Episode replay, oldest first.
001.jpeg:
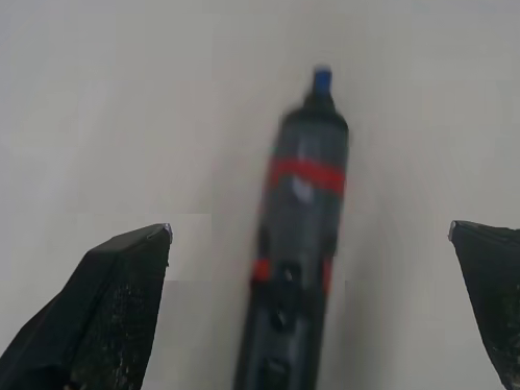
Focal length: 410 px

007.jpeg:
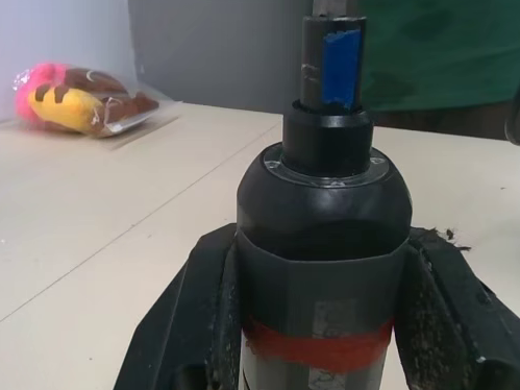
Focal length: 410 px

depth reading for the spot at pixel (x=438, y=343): 6.6 centimetres.
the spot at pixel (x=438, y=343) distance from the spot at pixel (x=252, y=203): 3.9 centimetres.
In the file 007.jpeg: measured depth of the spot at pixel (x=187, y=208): 38.2 centimetres.
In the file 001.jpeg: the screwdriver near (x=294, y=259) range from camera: 15.6 centimetres.
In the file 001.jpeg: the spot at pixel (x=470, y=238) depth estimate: 9.1 centimetres.
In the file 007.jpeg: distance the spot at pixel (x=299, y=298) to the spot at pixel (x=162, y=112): 59.7 centimetres.
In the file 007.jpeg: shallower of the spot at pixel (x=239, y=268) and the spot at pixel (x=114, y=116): The spot at pixel (x=239, y=268).
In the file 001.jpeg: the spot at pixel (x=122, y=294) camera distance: 7.3 centimetres.
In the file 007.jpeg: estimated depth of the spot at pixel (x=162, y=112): 63.2 centimetres.
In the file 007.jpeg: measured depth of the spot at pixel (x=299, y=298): 7.4 centimetres.
